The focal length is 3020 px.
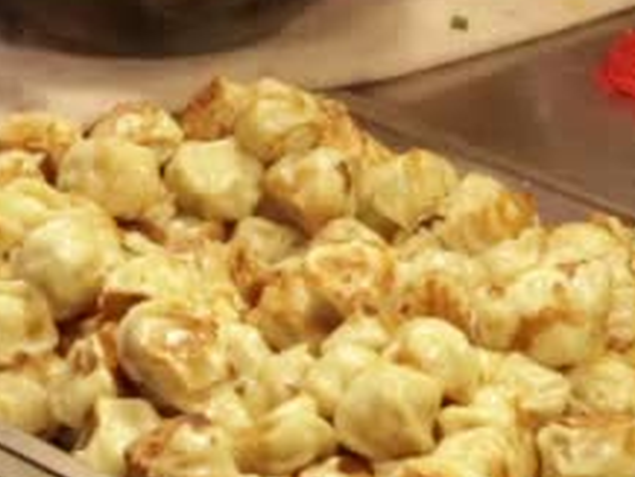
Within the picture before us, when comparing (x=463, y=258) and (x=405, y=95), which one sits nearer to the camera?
(x=463, y=258)

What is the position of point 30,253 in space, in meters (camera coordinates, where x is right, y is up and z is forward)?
(-0.15, -0.01, 1.55)

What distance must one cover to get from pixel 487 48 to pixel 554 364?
56cm

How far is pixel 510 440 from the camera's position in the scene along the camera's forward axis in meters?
1.40

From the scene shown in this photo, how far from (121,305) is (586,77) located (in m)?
0.58

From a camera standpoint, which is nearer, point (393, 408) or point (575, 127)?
point (393, 408)

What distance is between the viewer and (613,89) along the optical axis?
1.98m

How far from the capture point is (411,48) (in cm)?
199

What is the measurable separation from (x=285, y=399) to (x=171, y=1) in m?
0.48

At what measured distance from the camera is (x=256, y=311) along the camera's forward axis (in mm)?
1538

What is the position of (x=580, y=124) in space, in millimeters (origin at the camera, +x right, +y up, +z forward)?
(168, 73, 1926)

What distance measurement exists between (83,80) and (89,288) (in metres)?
0.35

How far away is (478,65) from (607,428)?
2.09 ft

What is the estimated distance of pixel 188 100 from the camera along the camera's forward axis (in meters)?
1.84

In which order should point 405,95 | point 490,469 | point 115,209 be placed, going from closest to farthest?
point 490,469
point 115,209
point 405,95

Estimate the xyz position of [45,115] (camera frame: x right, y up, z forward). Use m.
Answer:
(-0.16, 0.07, 1.75)

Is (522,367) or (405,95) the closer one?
(522,367)

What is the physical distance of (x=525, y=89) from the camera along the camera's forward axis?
6.50 feet

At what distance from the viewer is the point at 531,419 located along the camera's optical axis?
57.0 inches

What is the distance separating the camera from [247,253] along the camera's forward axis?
5.28 ft

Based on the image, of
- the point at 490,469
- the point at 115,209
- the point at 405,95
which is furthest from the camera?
the point at 405,95

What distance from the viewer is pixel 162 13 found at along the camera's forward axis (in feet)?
6.13

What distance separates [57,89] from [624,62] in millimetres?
388
